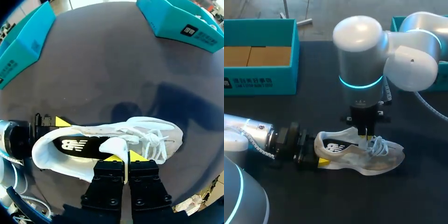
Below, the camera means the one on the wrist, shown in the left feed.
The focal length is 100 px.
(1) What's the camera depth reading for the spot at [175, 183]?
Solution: 20.1 cm.
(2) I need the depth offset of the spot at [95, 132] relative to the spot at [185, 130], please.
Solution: -7.8 cm.
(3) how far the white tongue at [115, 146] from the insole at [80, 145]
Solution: 9.9 cm.
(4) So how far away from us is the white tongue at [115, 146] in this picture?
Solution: 10.9 cm.
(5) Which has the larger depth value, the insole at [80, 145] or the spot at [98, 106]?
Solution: The spot at [98, 106].
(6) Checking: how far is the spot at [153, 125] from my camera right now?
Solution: 15.7 cm.
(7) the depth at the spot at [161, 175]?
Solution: 20.7 cm.
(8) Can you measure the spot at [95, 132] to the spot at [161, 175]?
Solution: 22.8 cm.
